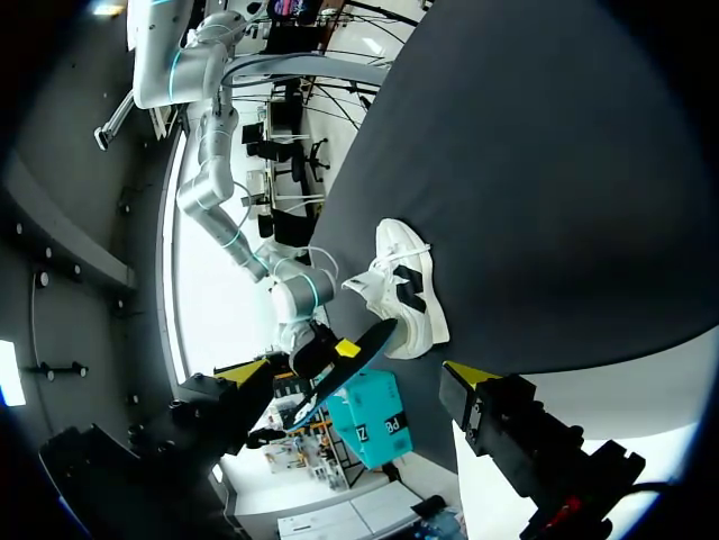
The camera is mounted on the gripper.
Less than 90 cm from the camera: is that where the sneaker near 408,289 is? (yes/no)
Yes.
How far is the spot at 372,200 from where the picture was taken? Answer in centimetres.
61.1 cm.
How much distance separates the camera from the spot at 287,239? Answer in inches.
93.5 in.
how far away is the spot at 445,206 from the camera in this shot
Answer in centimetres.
38.4 cm.
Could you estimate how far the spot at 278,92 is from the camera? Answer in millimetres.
3334 mm.
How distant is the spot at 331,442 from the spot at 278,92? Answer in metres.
5.846 m.
